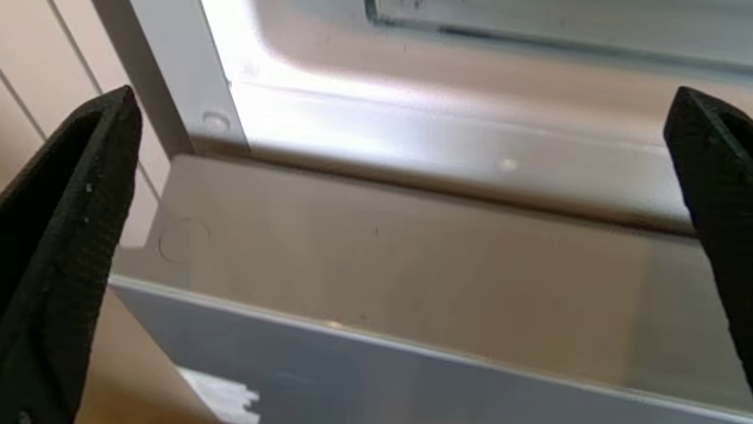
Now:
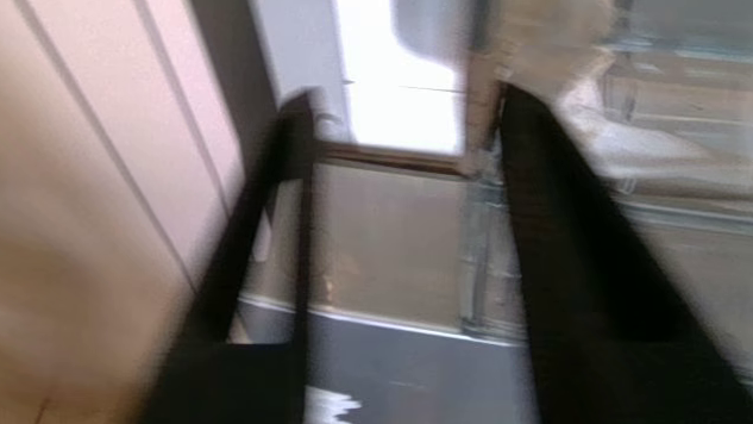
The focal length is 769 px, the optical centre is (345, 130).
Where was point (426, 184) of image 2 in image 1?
[305, 183]
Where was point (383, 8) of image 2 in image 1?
[247, 16]
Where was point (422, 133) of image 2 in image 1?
[304, 136]
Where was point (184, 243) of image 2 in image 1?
hidden
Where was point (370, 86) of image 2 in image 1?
[249, 88]
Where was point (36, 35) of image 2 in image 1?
out of view
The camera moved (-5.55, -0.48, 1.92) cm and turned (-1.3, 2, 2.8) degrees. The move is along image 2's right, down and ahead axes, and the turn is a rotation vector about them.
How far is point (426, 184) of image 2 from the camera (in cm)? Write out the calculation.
Same point in image 1: (305, 183)
Lens distortion: small
Without the rotation = (305, 183) rotated by (1.3, -2, -2.8) degrees = (280, 168)
Disparity in x = 280 - 426 = -146 px
Pixels from centre = 280 - 345 = -65 px
Depth = (focal length * move right - pixels from centre * move ahead) / disparity = (769 * (-5.55) - (-65) * 1.92) / (-146) = (-4267.95 - (-124.8)) / (-146) = -4143.15 / (-146) = 28.4 cm
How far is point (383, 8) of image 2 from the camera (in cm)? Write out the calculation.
Same point in image 1: (247, 16)
Lens distortion: small
Without the rotation = (247, 16) rotated by (1.3, -2, -2.8) degrees = (213, 3)
Disparity in x = 213 - 383 = -170 px
Pixels from centre = 213 - 345 = -132 px
Depth = (focal length * move right - pixels from centre * move ahead) / disparity = (769 * (-5.55) - (-132) * 1.92) / (-170) = (-4267.95 - (-253.44)) / (-170) = -4014.51 / (-170) = 23.6 cm
